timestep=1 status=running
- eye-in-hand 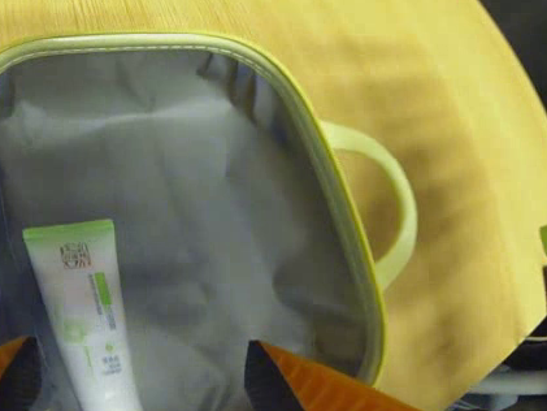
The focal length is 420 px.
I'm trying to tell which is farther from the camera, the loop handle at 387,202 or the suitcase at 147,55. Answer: the loop handle
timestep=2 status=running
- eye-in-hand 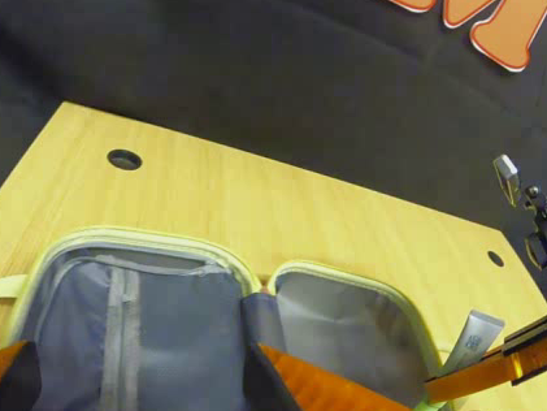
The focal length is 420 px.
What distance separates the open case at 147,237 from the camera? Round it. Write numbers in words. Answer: forty-four centimetres
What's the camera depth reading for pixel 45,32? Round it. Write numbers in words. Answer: fifty-six centimetres
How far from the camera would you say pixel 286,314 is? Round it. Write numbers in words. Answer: fifty-two centimetres
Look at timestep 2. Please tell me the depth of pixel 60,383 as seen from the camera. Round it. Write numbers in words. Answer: twenty-nine centimetres
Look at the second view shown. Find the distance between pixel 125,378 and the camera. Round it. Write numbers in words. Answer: thirty-three centimetres
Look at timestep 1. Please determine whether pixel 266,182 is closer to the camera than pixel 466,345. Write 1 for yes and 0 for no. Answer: 1
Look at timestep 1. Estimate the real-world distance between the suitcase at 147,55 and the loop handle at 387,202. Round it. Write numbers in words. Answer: twenty-five centimetres
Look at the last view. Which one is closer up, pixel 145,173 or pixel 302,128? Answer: pixel 145,173
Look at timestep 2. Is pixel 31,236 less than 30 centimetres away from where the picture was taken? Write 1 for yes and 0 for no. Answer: 0
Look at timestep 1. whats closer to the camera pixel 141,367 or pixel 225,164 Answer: pixel 141,367
